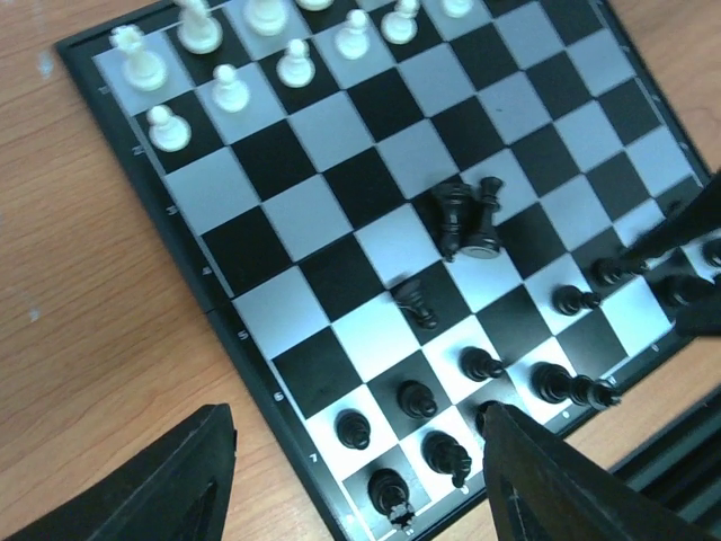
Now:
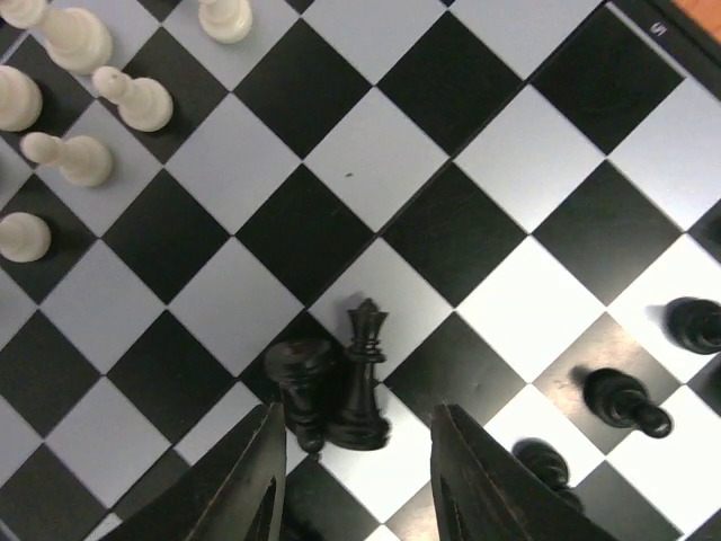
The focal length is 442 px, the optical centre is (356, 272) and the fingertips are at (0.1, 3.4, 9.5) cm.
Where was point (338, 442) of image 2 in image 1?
[472, 246]
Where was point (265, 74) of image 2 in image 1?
[467, 41]
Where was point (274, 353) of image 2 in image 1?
[440, 187]
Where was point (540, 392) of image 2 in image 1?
[572, 258]
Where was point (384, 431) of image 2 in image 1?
[501, 245]
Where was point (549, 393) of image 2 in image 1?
[577, 259]
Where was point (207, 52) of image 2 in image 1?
[437, 17]
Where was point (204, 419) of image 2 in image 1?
[379, 220]
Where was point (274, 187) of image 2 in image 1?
[456, 101]
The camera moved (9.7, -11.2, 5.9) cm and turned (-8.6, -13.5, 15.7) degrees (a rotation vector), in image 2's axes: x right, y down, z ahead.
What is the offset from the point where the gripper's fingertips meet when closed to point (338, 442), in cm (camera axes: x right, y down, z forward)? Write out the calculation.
Match in image 1: (472, 246)
Lens distortion: small
With the camera's turn undone = (472, 246) rotated by (8.6, 13.5, -15.7) degrees = (574, 123)
Shift in y = 123 - 442 = -319 px
Pixels from centre = 123 - 272 = -149 px
Depth = (focal length * move down - pixels from centre * move ahead) / shift = (442 * (-11.2) - (-149) * 5.9) / (-319) = (-4950.4 - (-879.1)) / (-319) = -4071.3 / (-319) = 12.8 cm
Right of the camera = (x - centre x) * depth / focal length = (338 - 356) * 12.8 / 442 = -0.5 cm
Down from the camera = (y - centre y) * depth / focal length = (442 - 272) * 12.8 / 442 = 4.9 cm
From the fingertips = (right, down, depth) - fingertips = (-0.5, 4.9, 12.8) - (0.1, 3.4, 9.5) = (-0.6, 1.5, 3.3) cm
Between the fingers? no
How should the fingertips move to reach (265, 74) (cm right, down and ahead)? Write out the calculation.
Match in image 1: (467, 41)
Lens distortion: small
With the camera's turn undone = (467, 41) rotated by (8.6, 13.5, -15.7) degrees = (512, -117)
Shift in x = 512 - 265 = 247 px
Pixels from centre = 512 - 356 = 156 px
Depth = (focal length * move right - pixels from centre * move ahead) / shift = (442 * 9.7 - 156 * 5.9) / 247 = (4287.4 - 920.4) / 247 = 3367 / 247 = 13.6 cm
Right of the camera = (x - centre x) * depth / focal length = (265 - 356) * 13.6 / 442 = -2.8 cm
Down from the camera = (y - centre y) * depth / focal length = (74 - 272) * 13.6 / 442 = -6.1 cm
From the fingertips = (right, down, depth) - fingertips = (-2.8, -6.1, 13.6) - (0.1, 3.4, 9.5) = (-2.9, -9.5, 4.1) cm
Between the fingers? no
